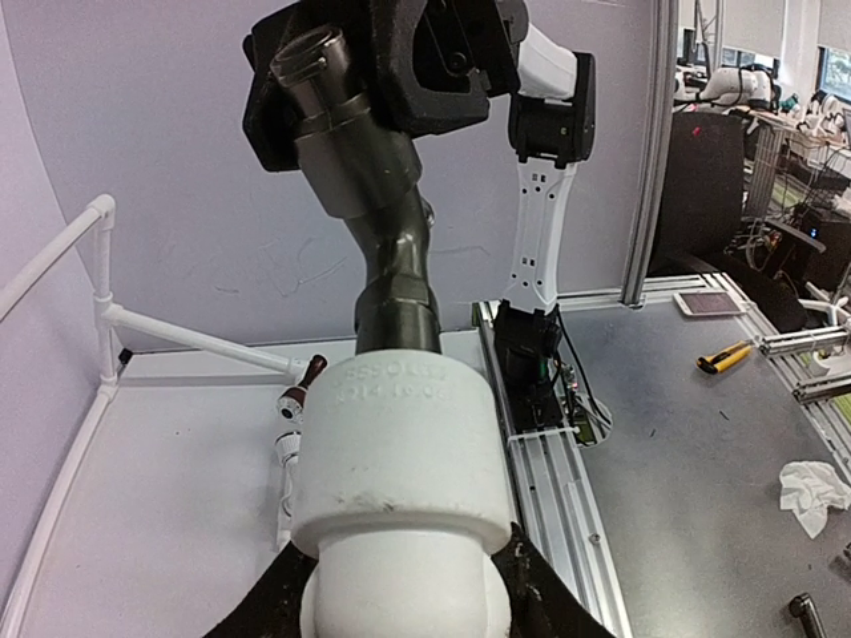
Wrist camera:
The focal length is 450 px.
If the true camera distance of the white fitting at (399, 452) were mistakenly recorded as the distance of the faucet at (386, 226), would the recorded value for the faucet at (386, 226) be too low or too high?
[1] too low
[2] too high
[1] too low
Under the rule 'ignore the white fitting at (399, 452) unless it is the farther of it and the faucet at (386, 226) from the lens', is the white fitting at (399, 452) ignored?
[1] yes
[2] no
[1] yes
